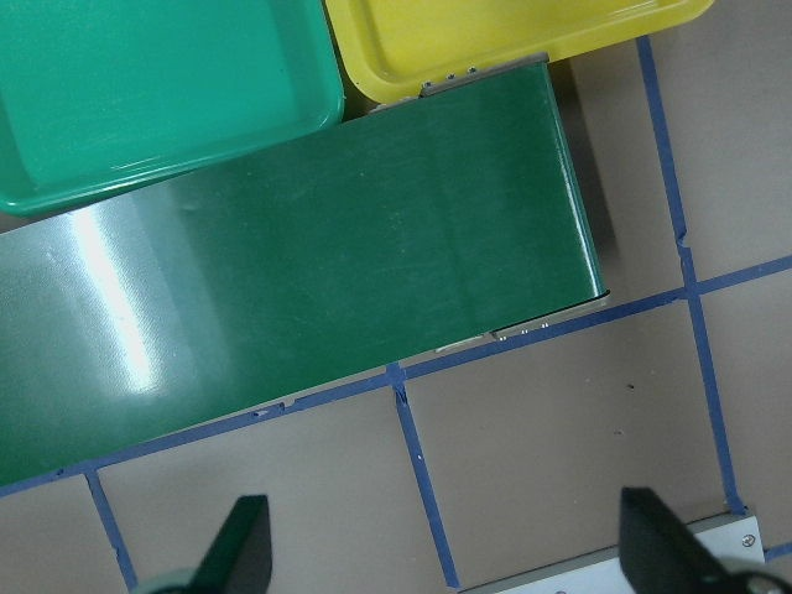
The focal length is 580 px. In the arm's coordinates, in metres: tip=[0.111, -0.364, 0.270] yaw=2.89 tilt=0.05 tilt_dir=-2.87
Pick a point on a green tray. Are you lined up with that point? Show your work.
Green tray: pixel (128, 93)
Going straight down, the gripper lands at: (404, 361)
Gap right in the image ≈ -0.185 m
Gap up in the image ≈ 0.183 m
Image right, in the arm's axes = (cos(yaw), sin(yaw)) = (cos(2.89), sin(2.89)) = (-0.969, 0.249)
Image up, in the arm's axes = (-sin(yaw), cos(yaw)) = (-0.249, -0.969)
Move = gap right * image right + gap up * image up = -0.185 * (-0.969, 0.249) + 0.183 * (-0.249, -0.969) = (0.134, -0.223) m
New position = tip + move = (0.111, -0.364) + (0.134, -0.223) = (0.245, -0.587) m
Distance to move = sqrt(0.134^2 + (-0.223)^2) = 0.260 m
Lined up (within 0.02 m)? 0.260 >= 0.02, so no
